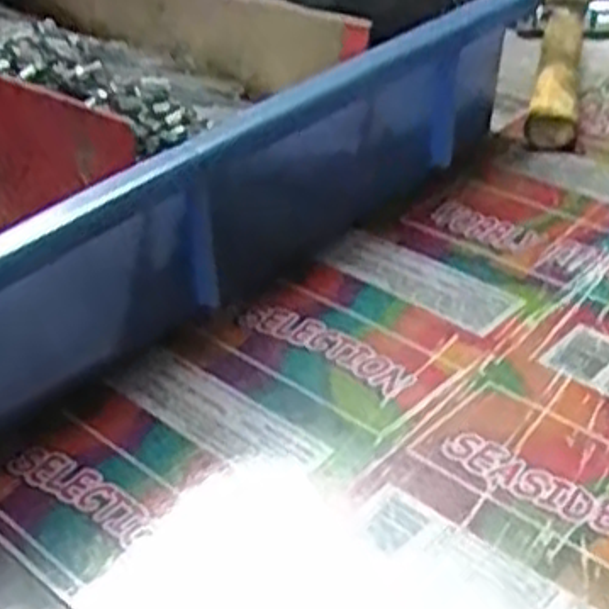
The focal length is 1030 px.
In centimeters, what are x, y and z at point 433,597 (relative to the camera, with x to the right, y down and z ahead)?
(3.8, 8.7, 30.0)

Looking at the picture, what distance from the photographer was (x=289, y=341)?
40.5 centimetres

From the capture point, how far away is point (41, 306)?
1.144 feet

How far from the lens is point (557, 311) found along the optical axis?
41.1 cm

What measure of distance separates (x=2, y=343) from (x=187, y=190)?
3.43 inches

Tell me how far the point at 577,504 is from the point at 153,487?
0.459 feet

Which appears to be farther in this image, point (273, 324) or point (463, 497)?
point (273, 324)

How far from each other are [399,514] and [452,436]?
42 mm

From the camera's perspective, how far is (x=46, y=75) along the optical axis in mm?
444

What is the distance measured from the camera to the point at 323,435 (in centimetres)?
36.5

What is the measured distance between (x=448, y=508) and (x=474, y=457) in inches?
1.02

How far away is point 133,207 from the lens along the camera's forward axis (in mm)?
362

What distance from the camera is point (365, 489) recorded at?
0.338 m

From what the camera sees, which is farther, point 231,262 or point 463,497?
point 231,262

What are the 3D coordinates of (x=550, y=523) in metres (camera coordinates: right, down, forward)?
(0.078, 0.069, 0.323)

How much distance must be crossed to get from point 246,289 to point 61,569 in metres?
0.149

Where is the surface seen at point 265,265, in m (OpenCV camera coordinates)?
(-0.016, -0.016, 0.426)

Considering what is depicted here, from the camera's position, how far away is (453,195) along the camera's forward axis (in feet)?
1.597

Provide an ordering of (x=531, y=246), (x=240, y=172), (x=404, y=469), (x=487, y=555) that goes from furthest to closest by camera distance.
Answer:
(x=531, y=246) > (x=240, y=172) > (x=404, y=469) > (x=487, y=555)

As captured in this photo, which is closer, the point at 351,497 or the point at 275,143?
the point at 351,497

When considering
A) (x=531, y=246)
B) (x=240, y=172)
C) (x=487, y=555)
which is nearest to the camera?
(x=487, y=555)

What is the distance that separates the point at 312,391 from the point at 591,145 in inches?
8.56

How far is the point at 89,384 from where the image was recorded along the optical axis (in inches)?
15.33
